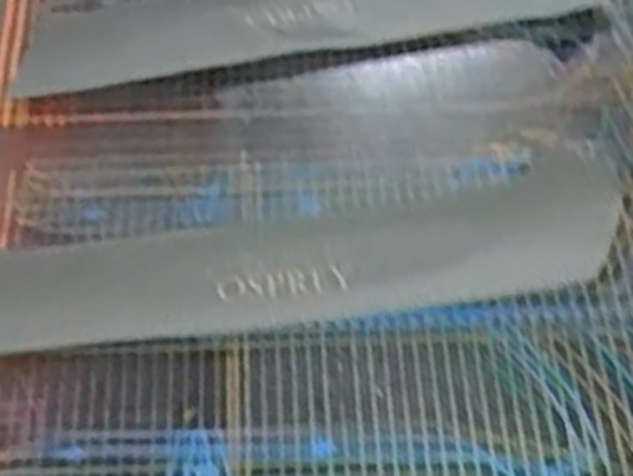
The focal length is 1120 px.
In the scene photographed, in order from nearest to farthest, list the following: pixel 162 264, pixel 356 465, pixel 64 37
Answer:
pixel 356 465
pixel 162 264
pixel 64 37

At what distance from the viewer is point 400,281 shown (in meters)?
0.77

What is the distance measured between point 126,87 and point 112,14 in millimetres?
92

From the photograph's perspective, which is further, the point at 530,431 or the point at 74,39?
the point at 74,39

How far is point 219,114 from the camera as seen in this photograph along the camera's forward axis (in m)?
0.85

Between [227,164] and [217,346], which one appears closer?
[217,346]

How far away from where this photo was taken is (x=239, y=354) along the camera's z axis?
72.8 cm

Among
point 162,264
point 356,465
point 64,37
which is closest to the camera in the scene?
point 356,465

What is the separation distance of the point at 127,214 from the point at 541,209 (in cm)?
29.3

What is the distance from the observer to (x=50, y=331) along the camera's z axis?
0.73 m

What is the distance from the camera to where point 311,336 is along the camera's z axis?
0.74 meters

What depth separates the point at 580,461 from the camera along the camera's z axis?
2.280 ft

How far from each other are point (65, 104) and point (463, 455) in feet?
1.29

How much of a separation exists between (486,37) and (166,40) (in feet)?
0.84

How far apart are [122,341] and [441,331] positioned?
20.8 centimetres

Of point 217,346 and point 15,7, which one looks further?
point 15,7

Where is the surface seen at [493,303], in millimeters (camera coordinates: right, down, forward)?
(117, 43, 753)

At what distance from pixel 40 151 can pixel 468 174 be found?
1.030ft

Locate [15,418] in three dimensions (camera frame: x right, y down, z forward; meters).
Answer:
(-0.187, 0.112, 0.695)

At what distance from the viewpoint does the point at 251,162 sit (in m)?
0.82

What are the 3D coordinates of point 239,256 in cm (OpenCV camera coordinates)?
(-5.3, 1.2, 76.8)

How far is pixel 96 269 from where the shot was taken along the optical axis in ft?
2.49

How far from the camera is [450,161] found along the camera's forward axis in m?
0.83
